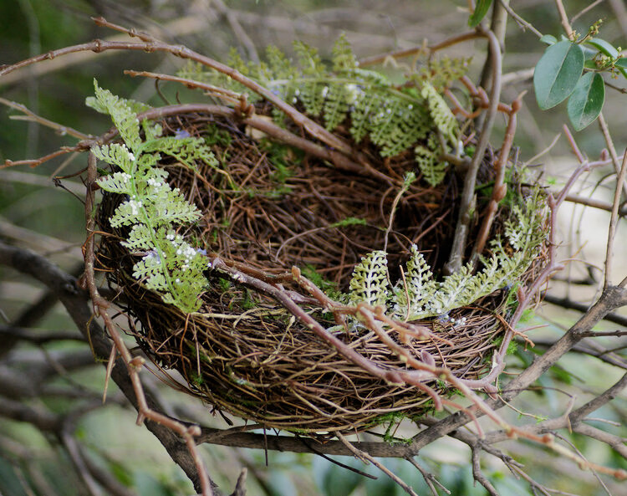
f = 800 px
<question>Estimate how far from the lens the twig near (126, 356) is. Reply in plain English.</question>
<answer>Approximately 23.1cm.</answer>
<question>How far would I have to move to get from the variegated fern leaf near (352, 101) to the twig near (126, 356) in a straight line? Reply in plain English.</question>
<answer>About 14.4cm.</answer>
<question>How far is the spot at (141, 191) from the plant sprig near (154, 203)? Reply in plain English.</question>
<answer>About 0.5cm apart.</answer>
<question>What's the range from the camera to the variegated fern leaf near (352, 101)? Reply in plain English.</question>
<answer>Maybe 31.9cm.</answer>
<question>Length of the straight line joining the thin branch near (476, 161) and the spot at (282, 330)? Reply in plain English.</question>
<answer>approx 10.0cm</answer>
